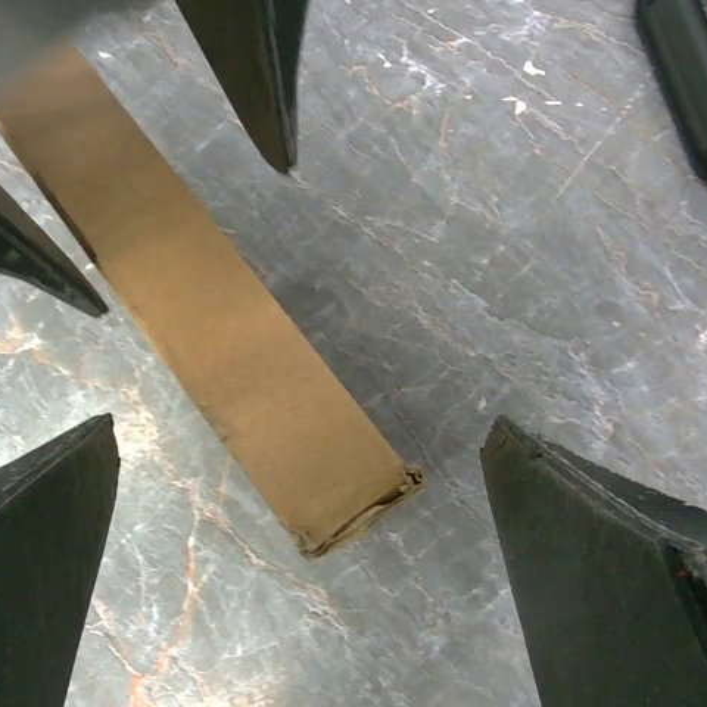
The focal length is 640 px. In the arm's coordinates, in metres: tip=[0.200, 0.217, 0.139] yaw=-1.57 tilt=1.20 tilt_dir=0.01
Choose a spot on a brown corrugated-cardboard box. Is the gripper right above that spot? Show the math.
Brown corrugated-cardboard box: pixel (329, 472)
Going straight down, the gripper lands at: (299, 427)
Gap right in the picture ~ 0.007 m
Gap up in the picture ~ -0.011 m
Picture right, in the arm's axes = (cos(yaw), sin(yaw)) = (cos(-1.57), sin(-1.57)) = (0.001, -1.000)
Picture up, in the arm's axes = (-sin(yaw), cos(yaw)) = (1.000, 0.001)
Move = gap right * picture right + gap up * picture up = 0.007 * (0.001, -1.000) + (-0.011) * (1.000, 0.001) = (-0.011, -0.007) m
Target = tip + move = (0.200, 0.217) + (-0.011, -0.007) = (0.189, 0.210) m
Length of the move = sqrt((-0.011)**2 + (-0.007)**2) = 0.013 m
Lined up (within 0.02 m)? 0.013 < 0.02, so yes
